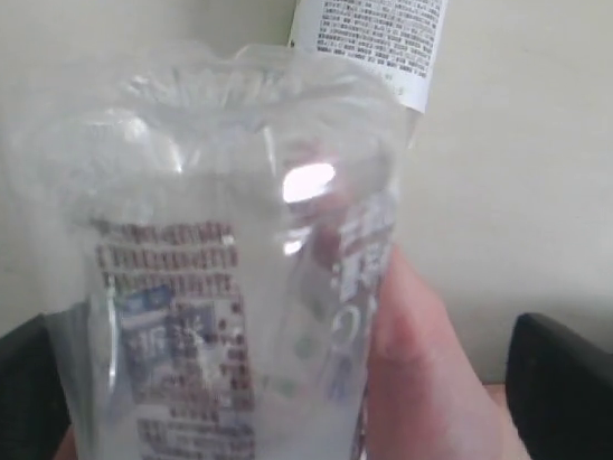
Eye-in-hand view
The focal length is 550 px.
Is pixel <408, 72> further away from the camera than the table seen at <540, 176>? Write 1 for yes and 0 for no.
0
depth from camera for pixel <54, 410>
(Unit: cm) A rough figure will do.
The distance from the camera to pixel <54, 410> is 9 cm.
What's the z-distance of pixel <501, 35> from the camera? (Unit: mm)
The camera is separated from pixel <501, 35> by 282 mm.
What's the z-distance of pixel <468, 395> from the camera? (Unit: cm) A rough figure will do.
The depth of pixel <468, 395> is 12 cm.
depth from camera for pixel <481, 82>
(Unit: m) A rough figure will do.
Pixel <481, 82> appears at a camera distance of 0.28 m.
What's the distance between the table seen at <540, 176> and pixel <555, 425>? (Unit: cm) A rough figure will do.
Taking depth into account, the table seen at <540, 176> and pixel <555, 425> are 23 cm apart.
